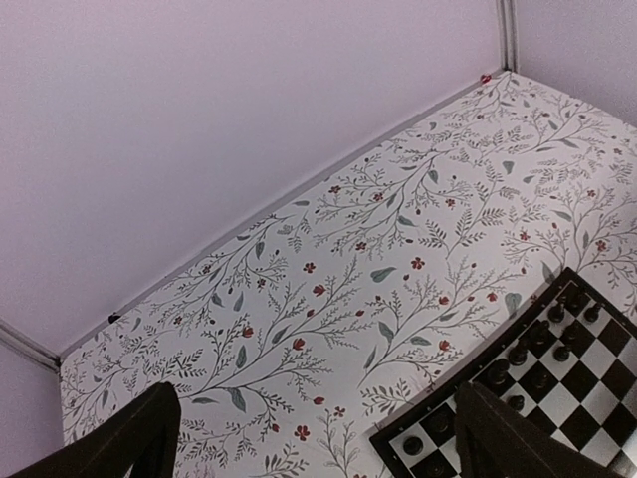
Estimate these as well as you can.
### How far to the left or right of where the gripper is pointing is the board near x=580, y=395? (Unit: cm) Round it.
Right: 24 centimetres.

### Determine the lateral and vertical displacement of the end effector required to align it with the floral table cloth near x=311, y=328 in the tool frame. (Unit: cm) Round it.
Left: 1 centimetre, down: 18 centimetres.

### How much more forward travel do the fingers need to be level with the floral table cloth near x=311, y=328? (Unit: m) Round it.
0.24 metres.

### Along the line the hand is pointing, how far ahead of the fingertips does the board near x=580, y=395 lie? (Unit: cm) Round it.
7 centimetres.

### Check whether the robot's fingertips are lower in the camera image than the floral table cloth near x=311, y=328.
Yes.

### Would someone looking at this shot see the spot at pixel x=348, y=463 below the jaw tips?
Yes.

